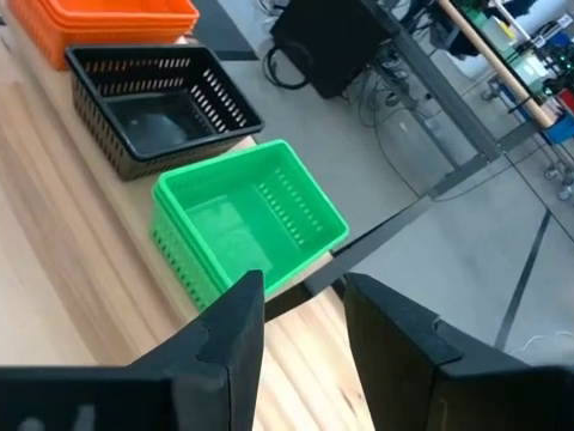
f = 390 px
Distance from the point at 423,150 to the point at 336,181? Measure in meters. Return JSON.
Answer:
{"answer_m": 1.29}
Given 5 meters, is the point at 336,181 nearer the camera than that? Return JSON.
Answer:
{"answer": true}
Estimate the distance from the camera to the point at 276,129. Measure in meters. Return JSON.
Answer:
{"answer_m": 2.11}
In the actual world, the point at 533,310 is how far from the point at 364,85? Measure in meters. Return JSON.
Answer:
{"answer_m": 2.11}
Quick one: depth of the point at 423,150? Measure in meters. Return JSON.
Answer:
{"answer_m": 3.15}
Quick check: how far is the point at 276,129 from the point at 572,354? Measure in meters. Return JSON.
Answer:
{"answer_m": 2.75}
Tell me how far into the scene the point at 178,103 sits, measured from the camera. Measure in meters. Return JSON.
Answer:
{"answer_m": 0.42}
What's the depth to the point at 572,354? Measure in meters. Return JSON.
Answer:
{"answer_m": 2.91}
